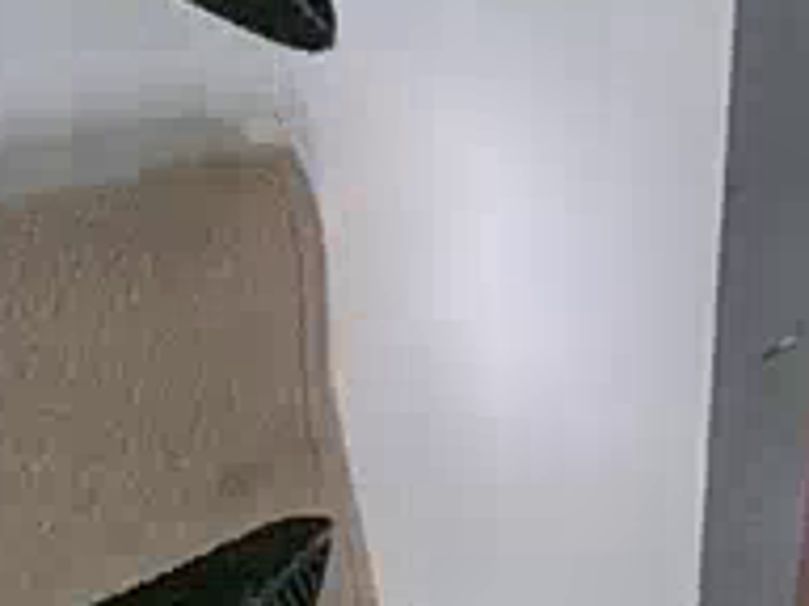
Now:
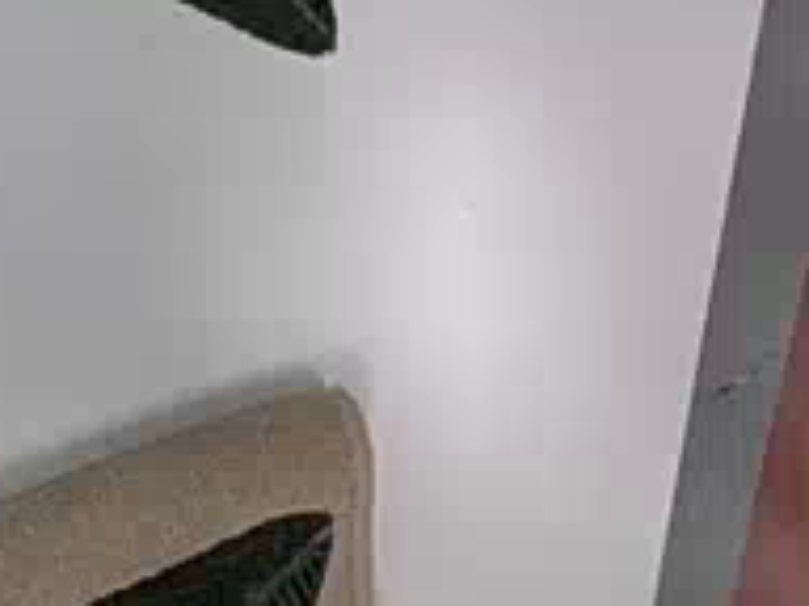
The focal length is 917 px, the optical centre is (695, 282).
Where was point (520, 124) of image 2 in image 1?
out of view
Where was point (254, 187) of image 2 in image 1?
[195, 55]
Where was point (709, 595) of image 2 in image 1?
[778, 565]
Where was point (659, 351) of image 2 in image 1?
[674, 254]
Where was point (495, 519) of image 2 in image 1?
[516, 439]
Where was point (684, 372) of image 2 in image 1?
[705, 278]
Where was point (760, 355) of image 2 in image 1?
[804, 317]
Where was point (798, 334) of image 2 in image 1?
out of view
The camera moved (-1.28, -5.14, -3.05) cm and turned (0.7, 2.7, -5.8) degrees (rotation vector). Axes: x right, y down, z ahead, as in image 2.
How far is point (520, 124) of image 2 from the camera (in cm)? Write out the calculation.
In image 1: out of view, so can't triangulate
Depth by eye ≈ 38.5 cm
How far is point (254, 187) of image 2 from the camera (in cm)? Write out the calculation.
In image 1: (195, 55)
Lens distortion: small
Corrected for the turn = (195, 55) rotated by (-0.7, -2.7, 5.8) degrees = (165, 8)
Shift in y = 8 − 187 = -179 px
Pixels from centre = 8 − 282 = -274 px
Depth = (focal length × move down − pixels from centre × move ahead) ÷ shift = (917 × (-5.14) − (-274) × (-3.05)) ÷ (-179) = (-4713.38 − 835.7) ÷ (-179) = -5549.08 ÷ (-179) = 31.0 cm
